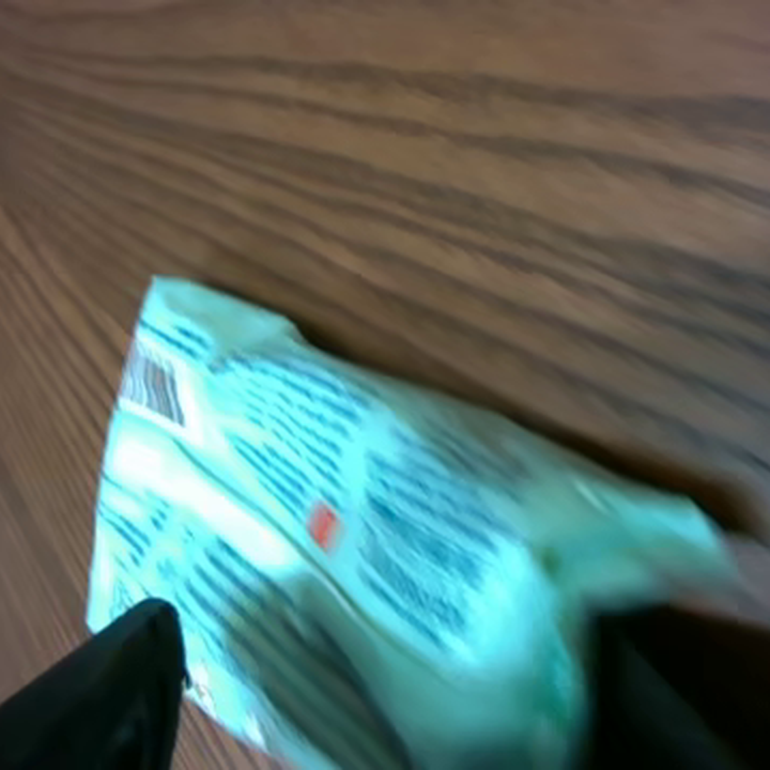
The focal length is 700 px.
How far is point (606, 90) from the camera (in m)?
0.103
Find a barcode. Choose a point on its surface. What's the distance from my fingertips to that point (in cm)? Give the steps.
Where the fingertips would meet: at (388, 637), depth ≈ 9.5 cm
Barcode: at (150, 381), depth ≈ 13.6 cm
Ahead = object depth - fingertip depth = 13.6 - 9.5 = 4.1 cm
Right of the fingertips ≈ -4.7 cm
Down from the fingertips ≈ -3.5 cm
Distance = √(ahead² + right² + down²) = √(4.1² + (-4.7)² + (-3.5)²) = 7.2 cm
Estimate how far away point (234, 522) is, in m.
0.116
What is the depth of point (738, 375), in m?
0.089
